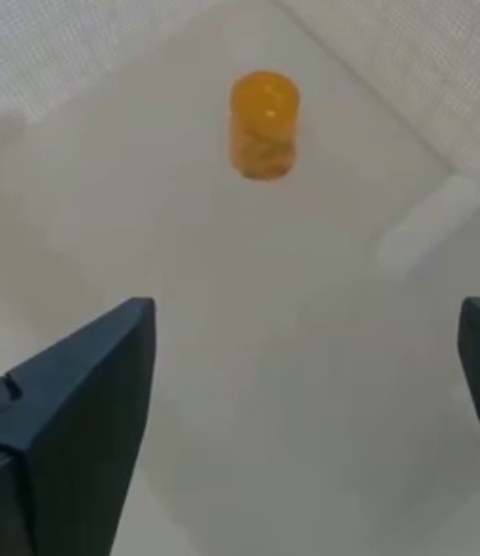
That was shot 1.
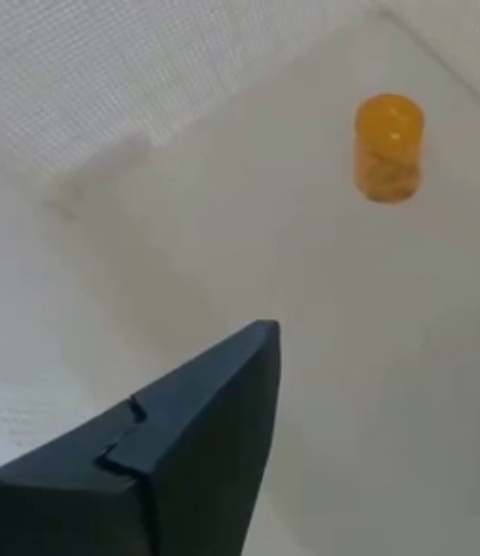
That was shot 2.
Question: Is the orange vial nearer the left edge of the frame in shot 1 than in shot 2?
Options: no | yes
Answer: yes

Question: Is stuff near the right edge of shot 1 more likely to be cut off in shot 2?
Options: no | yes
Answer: yes

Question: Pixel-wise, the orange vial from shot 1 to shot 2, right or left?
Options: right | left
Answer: right

